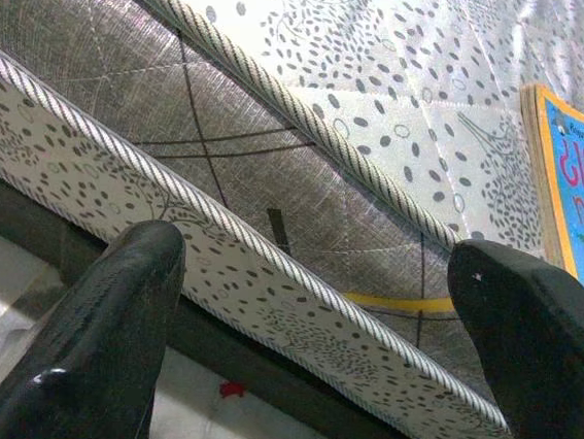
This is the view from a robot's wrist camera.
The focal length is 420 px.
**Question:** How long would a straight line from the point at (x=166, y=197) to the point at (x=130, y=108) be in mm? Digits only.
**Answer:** 55

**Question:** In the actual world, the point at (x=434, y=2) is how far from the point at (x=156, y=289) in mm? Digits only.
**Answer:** 311

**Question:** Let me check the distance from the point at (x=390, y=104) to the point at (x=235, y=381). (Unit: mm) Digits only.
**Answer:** 423

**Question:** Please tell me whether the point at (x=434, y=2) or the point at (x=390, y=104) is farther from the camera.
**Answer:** point at (x=434, y=2)

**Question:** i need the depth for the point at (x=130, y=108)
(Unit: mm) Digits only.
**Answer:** 196

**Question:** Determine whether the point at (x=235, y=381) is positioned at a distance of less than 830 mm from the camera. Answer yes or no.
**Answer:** yes

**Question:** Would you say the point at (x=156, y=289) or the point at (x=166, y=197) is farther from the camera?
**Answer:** point at (x=166, y=197)

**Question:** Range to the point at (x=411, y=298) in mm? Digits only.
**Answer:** 232

